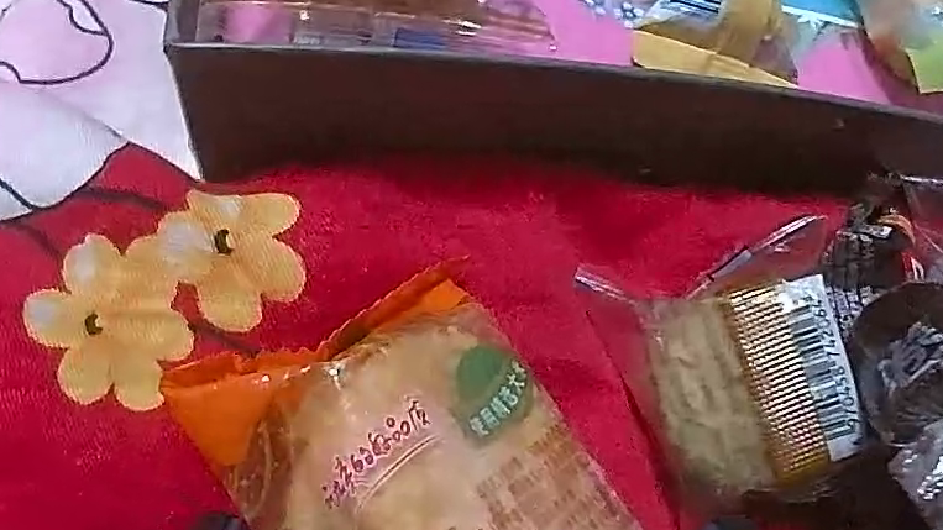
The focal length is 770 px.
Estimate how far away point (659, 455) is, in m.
0.127
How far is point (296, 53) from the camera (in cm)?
10.8
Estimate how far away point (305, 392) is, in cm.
10.2
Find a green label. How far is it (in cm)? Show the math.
Position in the image: (493, 387)
Edges: (463, 355), (511, 421)
Apparent span = sqrt((511 - 463)**2 + (421 - 355)**2) = 82 px
Real span ~ 1.1 cm
Depth = focal length * real span / apparent span = 770 * 1.1 / 82 = 10.3 cm
